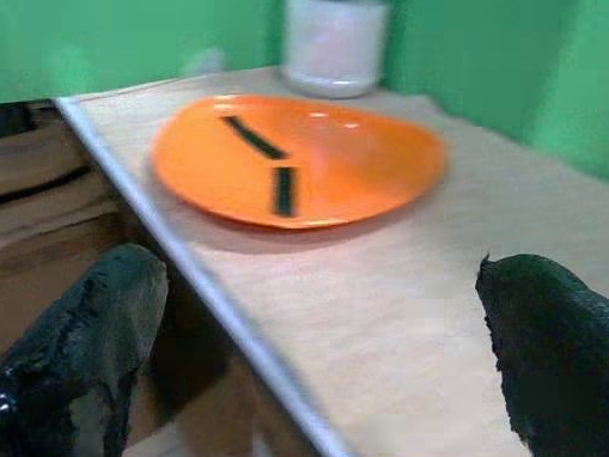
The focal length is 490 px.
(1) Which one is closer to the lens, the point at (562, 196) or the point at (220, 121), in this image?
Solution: point at (562, 196)
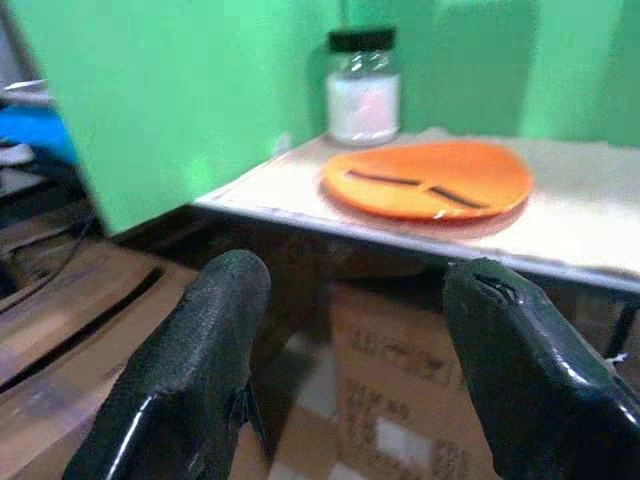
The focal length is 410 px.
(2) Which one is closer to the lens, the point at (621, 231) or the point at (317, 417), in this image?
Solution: point at (621, 231)
